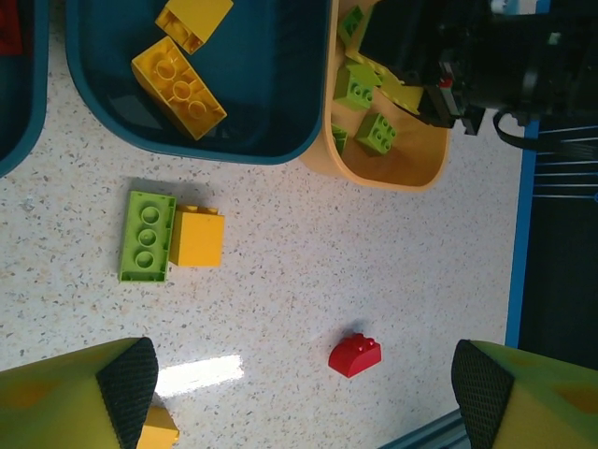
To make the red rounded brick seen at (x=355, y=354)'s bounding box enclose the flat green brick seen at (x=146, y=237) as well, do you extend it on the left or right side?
Left.
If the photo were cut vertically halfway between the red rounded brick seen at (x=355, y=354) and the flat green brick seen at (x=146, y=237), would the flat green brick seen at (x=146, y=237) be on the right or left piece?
Left.
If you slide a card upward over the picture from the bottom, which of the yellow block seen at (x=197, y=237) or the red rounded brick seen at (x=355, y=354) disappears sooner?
The red rounded brick.
